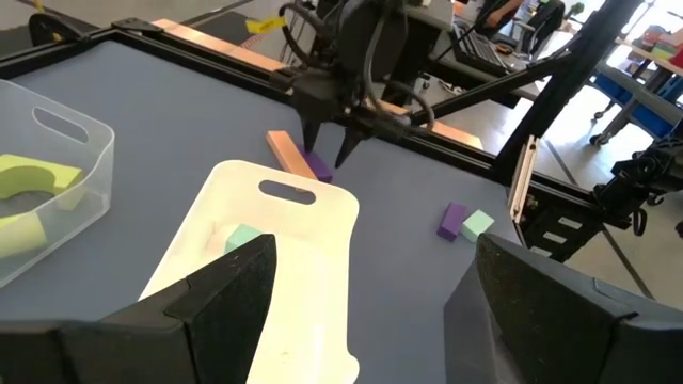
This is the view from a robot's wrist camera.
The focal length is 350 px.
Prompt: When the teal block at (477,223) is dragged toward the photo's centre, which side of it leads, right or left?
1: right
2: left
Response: 2

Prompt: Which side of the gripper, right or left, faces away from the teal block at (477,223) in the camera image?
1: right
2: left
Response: 2

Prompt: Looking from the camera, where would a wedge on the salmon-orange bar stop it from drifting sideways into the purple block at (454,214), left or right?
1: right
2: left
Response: 1

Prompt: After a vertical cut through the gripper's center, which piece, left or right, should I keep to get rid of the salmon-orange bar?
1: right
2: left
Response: 1

